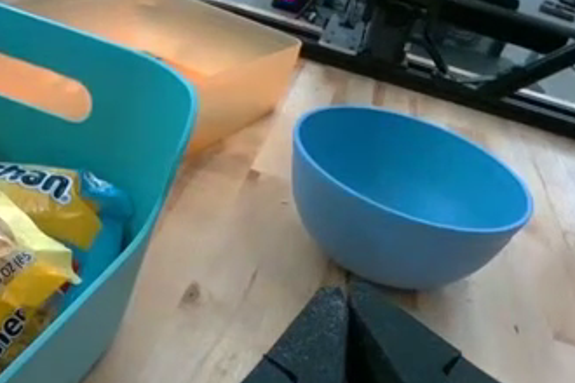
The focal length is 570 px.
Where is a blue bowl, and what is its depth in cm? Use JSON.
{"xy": [382, 227], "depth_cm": 29.1}
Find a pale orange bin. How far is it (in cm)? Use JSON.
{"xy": [145, 14], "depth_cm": 58.3}
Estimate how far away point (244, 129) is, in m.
0.494
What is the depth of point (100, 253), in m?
0.249
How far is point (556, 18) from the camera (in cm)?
114.9
